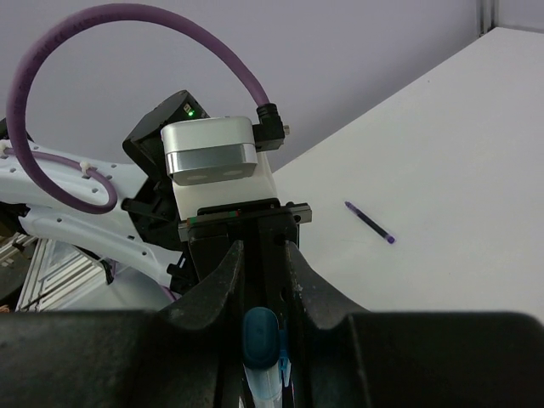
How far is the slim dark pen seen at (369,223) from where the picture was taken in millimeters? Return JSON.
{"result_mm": 516}
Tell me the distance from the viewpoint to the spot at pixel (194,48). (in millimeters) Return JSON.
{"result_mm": 591}
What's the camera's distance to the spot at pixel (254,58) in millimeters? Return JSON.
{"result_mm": 635}
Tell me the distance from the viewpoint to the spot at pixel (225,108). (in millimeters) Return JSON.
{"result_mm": 672}
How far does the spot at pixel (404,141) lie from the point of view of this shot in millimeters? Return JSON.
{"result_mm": 607}
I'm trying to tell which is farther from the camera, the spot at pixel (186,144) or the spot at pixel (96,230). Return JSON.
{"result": "spot at pixel (96,230)"}
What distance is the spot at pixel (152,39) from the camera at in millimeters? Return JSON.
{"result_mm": 562}
